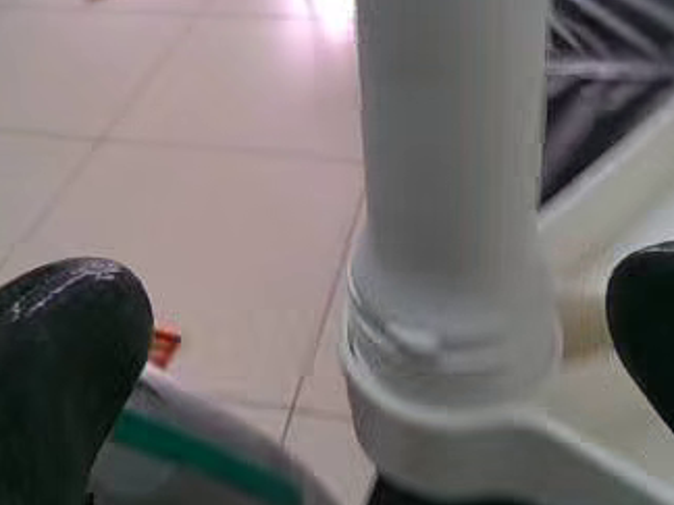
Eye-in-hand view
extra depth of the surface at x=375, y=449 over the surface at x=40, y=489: 17.2 centimetres.
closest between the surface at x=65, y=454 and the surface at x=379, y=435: The surface at x=65, y=454.
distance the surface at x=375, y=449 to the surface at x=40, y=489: 18.0 centimetres.
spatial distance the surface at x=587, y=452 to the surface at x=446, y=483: 4.1 centimetres.
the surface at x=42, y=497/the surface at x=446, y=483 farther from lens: The surface at x=446, y=483.
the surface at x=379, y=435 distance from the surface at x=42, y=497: 17.3 centimetres.
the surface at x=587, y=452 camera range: 21.5 centimetres.
